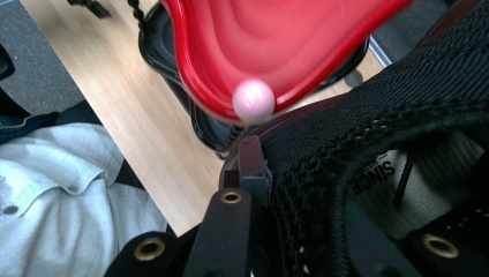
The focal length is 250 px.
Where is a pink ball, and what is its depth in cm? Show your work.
Location: (254, 100)
Edge pixels: (232, 102), (275, 102)
Apparent span = 275 - 232 = 43 px
Real span ≈ 3.3 cm
Distance = focal length · real span / apparent span = 250 · 3.3 / 43 = 19.2 cm
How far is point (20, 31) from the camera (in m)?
1.100
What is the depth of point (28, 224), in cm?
36.5
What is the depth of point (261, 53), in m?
0.213
